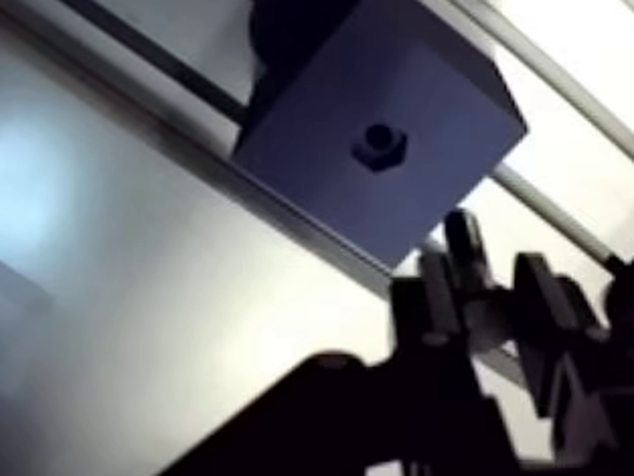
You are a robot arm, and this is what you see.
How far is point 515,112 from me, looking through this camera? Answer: 26.6 centimetres
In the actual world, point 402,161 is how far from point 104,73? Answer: 14.5 centimetres
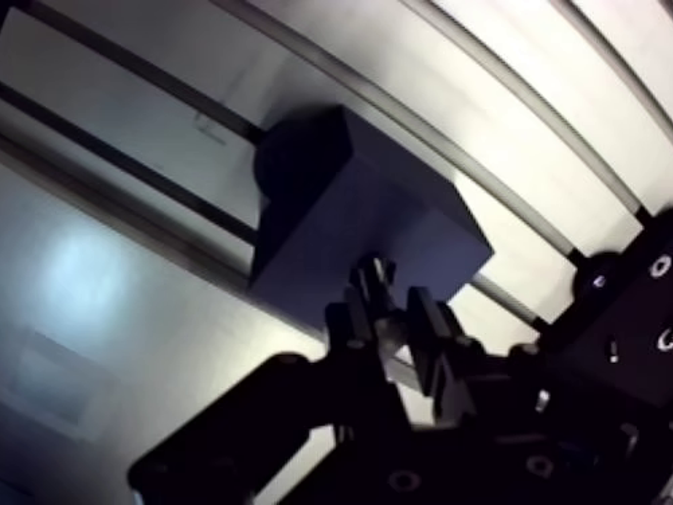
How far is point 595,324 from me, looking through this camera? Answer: 29.9 centimetres
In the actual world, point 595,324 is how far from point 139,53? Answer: 30.6 centimetres
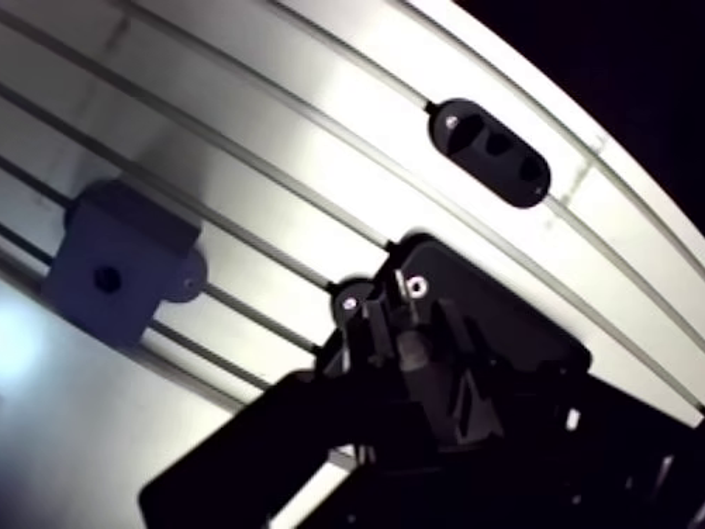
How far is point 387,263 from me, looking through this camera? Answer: 39.8 centimetres
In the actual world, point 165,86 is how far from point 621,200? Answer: 36.2 centimetres
